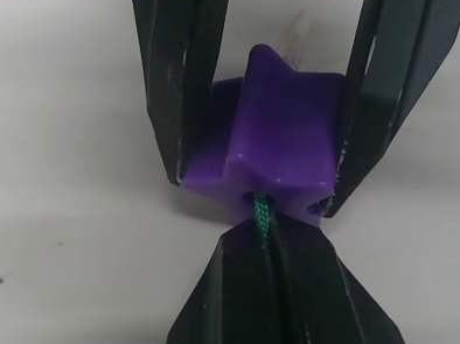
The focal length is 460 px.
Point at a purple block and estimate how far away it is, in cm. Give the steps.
Pixel: (269, 139)
Edges: (210, 120), (336, 162)
Size in the image = √((336 − 210)² + (162 − 120)²) = 133 px
Actual size ≈ 2.8 cm
Distance from the camera = focal length × actual size ÷ size in the image = 460 × 2.8 ÷ 133 = 9.7 cm
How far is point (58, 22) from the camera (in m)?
0.15
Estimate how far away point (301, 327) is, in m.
0.06
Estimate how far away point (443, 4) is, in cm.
7.7
